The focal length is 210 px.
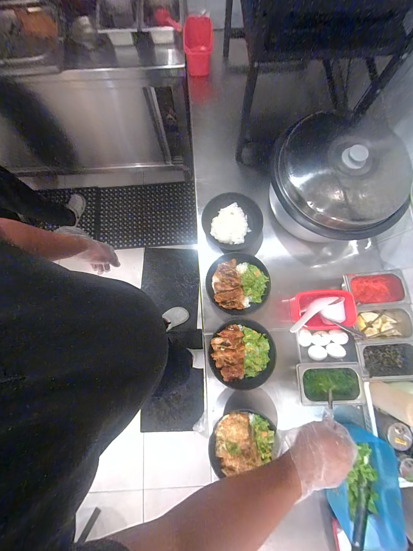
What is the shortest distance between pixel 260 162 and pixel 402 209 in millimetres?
447

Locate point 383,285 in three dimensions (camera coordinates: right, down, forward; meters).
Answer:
(0.560, 0.033, 0.664)

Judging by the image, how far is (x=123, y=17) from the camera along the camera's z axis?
0.88m

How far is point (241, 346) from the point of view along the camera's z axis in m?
0.59

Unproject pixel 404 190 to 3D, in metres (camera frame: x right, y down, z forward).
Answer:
(0.484, -0.207, 0.512)

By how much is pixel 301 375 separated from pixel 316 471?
0.799 ft

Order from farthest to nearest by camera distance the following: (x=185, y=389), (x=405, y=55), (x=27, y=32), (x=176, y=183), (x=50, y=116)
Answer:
(x=176, y=183), (x=185, y=389), (x=50, y=116), (x=27, y=32), (x=405, y=55)

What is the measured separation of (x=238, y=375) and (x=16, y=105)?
1.51 metres

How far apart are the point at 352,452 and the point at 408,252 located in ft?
1.85

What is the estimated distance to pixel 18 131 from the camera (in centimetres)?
111.2

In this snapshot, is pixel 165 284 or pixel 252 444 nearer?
pixel 252 444

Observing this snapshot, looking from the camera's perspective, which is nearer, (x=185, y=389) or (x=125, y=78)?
(x=125, y=78)

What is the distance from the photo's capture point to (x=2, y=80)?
0.85 metres

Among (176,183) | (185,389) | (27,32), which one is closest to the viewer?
(27,32)

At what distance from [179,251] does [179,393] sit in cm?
95.9

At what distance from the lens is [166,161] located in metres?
1.42

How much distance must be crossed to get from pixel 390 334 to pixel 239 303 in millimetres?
451

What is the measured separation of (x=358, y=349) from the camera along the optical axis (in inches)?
23.25

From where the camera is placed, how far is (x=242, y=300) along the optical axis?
60.8 centimetres

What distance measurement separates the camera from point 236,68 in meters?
0.92

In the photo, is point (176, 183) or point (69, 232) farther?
point (176, 183)

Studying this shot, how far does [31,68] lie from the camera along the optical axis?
0.79 meters

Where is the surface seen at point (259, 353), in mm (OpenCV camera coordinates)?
(147, 215, 580)
